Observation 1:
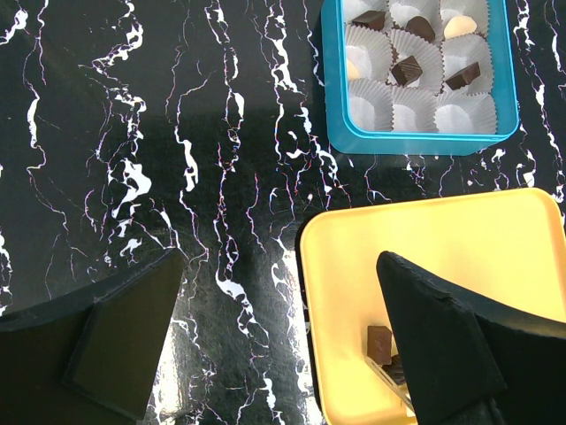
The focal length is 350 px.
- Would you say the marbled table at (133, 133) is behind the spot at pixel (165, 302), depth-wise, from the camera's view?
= yes
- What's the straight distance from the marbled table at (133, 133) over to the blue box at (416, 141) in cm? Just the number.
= 27.8
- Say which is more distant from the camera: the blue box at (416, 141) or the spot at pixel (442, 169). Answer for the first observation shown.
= spot at pixel (442, 169)
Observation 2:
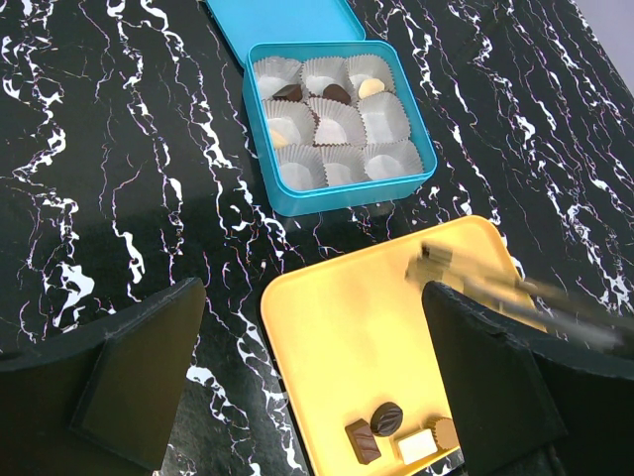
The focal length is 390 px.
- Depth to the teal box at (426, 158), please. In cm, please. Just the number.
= 44.4
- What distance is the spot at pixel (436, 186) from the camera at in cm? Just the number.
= 48.8
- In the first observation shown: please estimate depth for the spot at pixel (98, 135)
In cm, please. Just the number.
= 33.3
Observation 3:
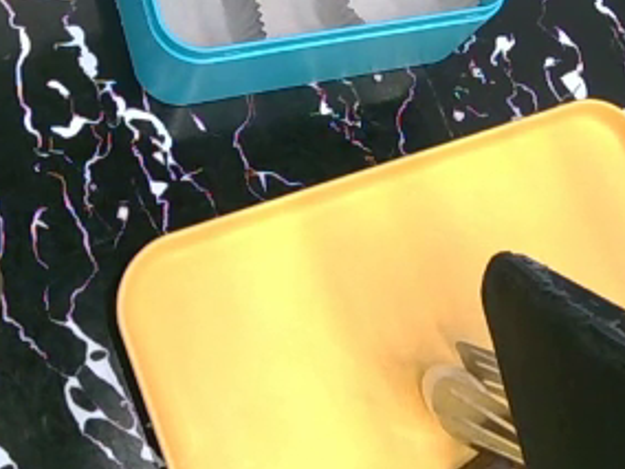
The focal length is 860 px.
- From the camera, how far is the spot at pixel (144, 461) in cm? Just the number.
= 37.4
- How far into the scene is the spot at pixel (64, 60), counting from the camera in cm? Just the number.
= 40.2
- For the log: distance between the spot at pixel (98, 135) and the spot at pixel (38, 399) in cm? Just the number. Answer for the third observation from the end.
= 32.0
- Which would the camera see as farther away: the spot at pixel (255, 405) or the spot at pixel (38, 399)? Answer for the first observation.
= spot at pixel (255, 405)
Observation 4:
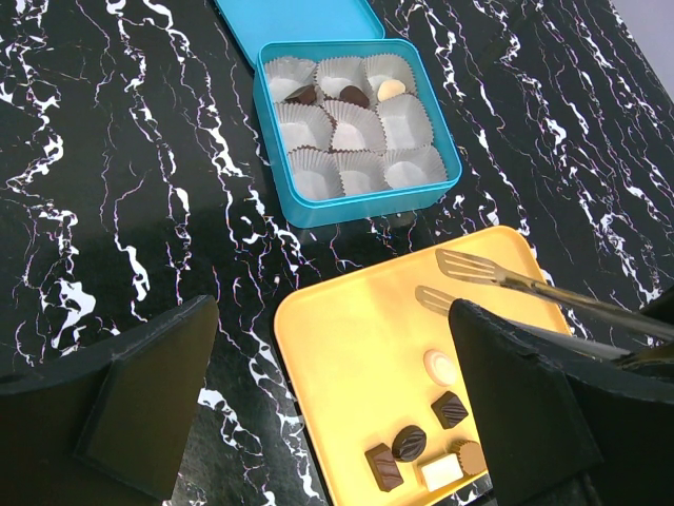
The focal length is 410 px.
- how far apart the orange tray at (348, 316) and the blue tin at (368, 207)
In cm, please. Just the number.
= 11.1
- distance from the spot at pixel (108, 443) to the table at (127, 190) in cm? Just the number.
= 36.1
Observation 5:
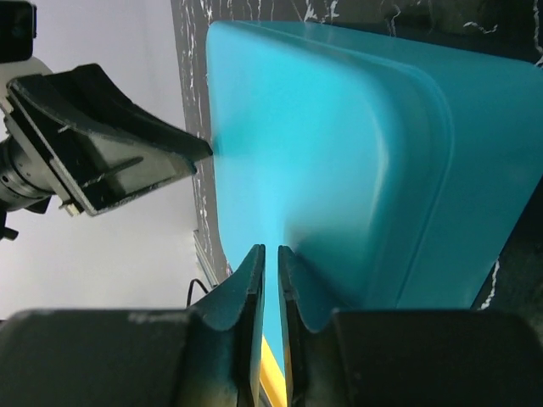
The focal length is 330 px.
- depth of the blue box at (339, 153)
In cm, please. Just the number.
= 9.8
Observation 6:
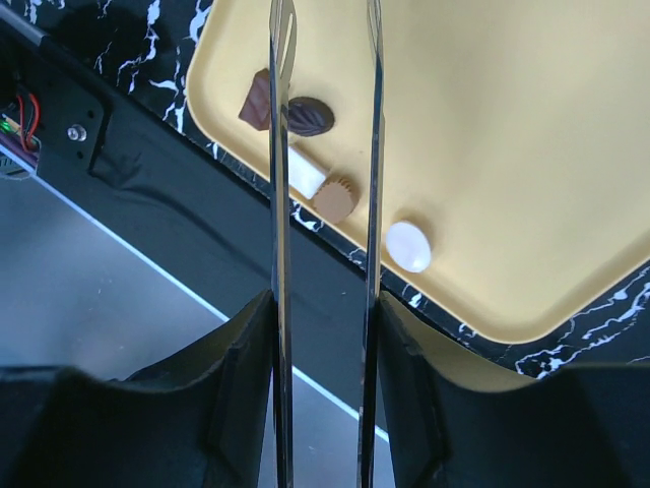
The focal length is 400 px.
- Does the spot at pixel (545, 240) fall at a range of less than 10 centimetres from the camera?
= no
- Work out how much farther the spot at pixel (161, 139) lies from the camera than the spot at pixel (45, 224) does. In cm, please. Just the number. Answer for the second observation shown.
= 5.6
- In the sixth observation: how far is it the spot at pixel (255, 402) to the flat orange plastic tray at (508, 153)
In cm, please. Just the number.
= 21.5
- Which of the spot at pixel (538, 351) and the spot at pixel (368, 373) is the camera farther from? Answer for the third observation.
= spot at pixel (368, 373)
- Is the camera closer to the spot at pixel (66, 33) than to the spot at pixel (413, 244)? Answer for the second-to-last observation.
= no
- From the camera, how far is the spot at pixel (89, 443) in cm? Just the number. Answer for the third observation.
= 36.9
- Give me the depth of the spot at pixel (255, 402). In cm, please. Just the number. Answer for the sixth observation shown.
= 10.5
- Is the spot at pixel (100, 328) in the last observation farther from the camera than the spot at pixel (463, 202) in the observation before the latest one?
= yes
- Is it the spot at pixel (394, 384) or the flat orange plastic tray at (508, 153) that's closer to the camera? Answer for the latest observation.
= spot at pixel (394, 384)
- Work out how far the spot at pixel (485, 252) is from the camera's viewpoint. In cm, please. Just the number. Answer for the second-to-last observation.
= 12.3
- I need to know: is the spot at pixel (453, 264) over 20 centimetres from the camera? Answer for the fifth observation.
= no
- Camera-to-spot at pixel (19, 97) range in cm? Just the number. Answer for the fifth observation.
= 20.8
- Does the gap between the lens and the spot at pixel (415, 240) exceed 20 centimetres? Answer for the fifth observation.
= no
